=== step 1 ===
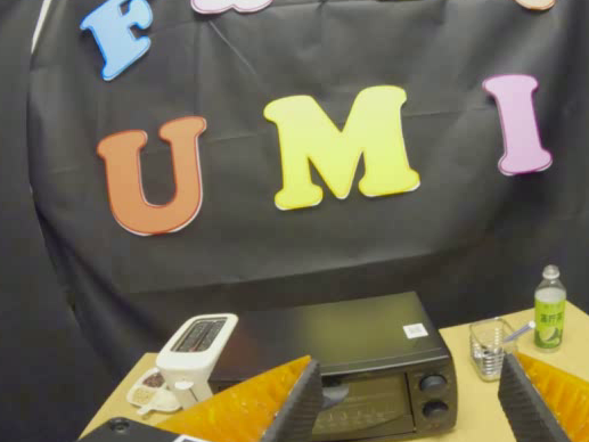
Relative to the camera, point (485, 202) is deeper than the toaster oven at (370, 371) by 40 cm.
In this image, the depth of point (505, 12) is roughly 77 cm.
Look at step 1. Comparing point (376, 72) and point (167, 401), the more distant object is point (376, 72).
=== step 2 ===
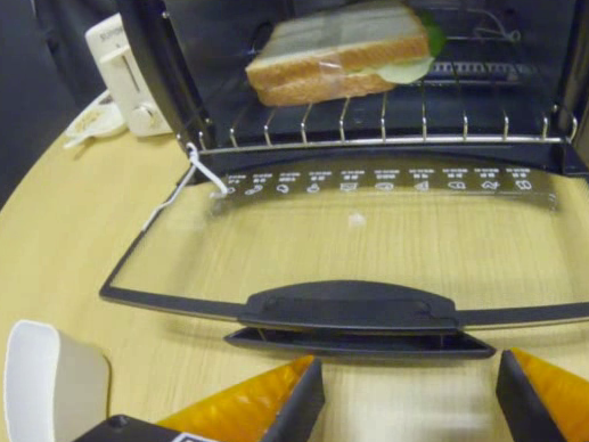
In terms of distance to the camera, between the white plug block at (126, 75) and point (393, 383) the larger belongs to the white plug block at (126, 75).
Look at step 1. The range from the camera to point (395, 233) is 87 cm.
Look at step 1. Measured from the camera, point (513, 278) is 85 cm away.
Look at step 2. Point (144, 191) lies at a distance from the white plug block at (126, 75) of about 12 cm.
